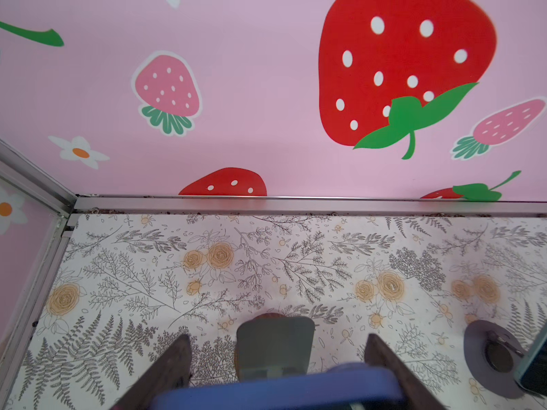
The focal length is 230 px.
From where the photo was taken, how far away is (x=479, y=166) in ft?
1.153

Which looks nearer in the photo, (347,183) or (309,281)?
(309,281)

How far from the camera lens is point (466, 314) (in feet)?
1.045

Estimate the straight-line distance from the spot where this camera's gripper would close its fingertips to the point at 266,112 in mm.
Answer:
243

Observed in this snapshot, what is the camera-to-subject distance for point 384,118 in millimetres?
283

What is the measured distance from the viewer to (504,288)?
0.336 meters

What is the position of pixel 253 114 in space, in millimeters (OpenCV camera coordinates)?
(-24, -100, 280)

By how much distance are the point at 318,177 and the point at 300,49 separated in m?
0.190

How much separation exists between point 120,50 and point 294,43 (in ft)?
0.531

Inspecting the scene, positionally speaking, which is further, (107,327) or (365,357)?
(107,327)

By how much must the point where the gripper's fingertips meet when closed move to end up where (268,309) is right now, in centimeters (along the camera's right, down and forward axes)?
(-0.8, 8.4, 22.7)

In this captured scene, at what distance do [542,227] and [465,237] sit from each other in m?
0.146

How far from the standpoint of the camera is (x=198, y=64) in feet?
0.770

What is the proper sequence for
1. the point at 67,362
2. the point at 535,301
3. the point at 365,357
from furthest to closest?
the point at 535,301
the point at 67,362
the point at 365,357

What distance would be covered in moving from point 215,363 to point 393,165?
1.190ft

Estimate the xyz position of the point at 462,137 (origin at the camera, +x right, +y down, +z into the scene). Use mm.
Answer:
(254, -84, 305)

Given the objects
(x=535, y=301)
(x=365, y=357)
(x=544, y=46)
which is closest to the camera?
(x=365, y=357)

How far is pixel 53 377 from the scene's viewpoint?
0.921 ft

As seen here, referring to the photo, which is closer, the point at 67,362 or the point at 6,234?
the point at 67,362

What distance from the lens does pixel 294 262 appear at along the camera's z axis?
1.147 ft

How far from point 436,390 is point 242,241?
317mm

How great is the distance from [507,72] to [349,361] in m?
0.353

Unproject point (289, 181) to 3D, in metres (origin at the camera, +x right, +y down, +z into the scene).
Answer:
(0.027, -0.036, 0.388)

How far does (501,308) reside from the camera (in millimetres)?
323

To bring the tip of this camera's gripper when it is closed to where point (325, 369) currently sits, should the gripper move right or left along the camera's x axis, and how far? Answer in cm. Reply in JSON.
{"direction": "right", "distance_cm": 6.6}

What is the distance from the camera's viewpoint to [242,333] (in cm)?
18.2

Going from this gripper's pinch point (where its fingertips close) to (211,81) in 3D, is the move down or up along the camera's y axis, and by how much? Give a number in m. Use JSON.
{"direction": "up", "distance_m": 0.175}
